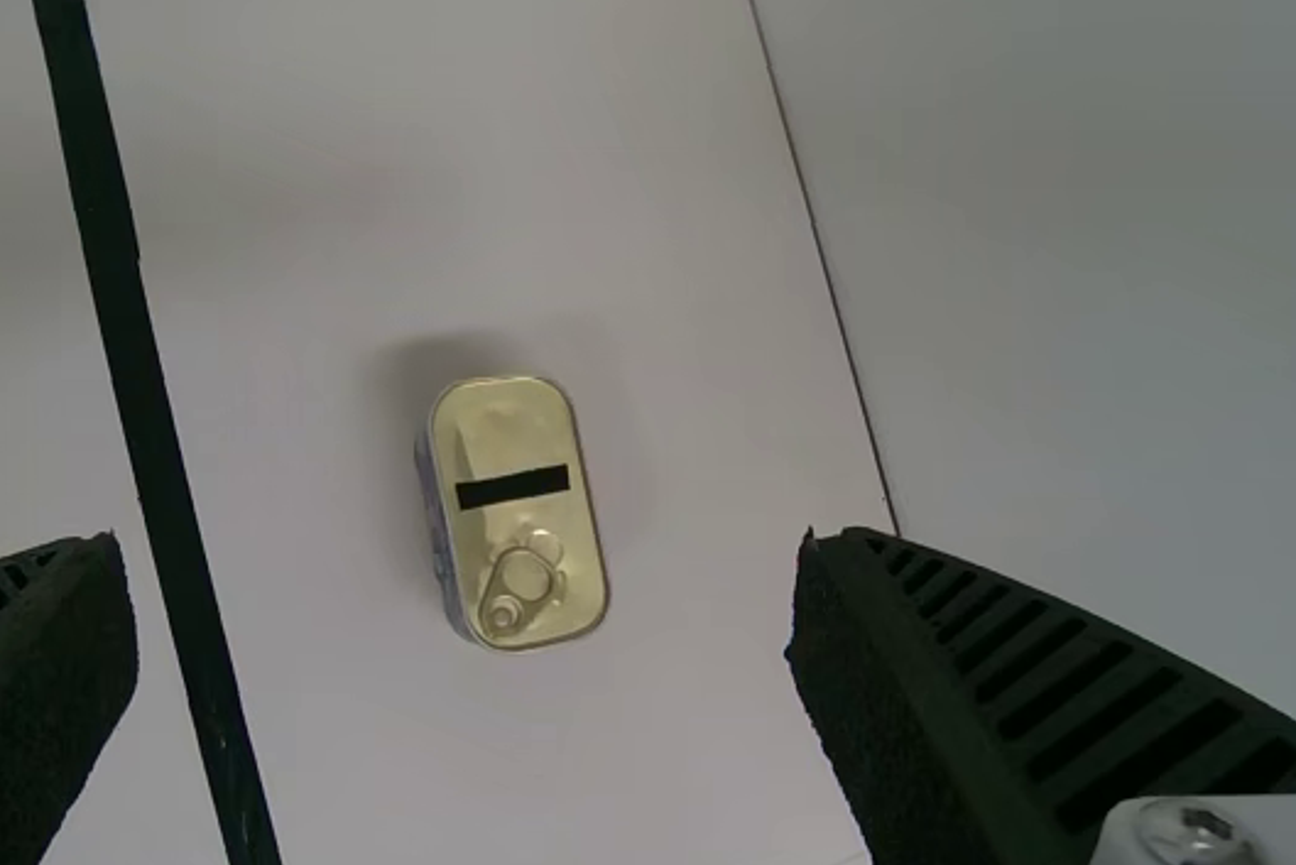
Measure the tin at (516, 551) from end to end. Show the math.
Physical span: about 9.9 cm
Edges: (484, 378), (535, 647)
Span in the image = sqrt((535 - 484)^2 + (647 - 378)^2) = 274 px
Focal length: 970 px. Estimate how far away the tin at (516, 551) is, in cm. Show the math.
Depth = focal length * physical span / span in the image = 970 * 9.9 / 274 = 35.0 cm
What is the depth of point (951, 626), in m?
0.09
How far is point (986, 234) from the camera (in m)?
0.38
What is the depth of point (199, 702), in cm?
35.4
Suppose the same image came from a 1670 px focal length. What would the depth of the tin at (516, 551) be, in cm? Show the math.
Depth = focal length * physical span / span in the image = 1670 * 9.9 / 274 = 60.3 cm
